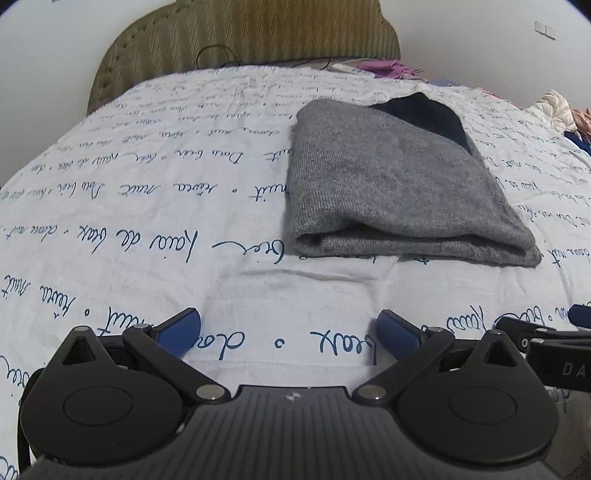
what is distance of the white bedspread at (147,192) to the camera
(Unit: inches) 8.6 in
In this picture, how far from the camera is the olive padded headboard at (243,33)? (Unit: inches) 33.4 in
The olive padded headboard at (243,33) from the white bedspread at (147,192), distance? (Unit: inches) 40.5 in
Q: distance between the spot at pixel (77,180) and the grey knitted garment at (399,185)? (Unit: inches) 13.1 in
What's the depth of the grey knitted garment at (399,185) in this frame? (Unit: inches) 7.7 in
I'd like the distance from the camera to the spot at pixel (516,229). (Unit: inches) 6.4 in
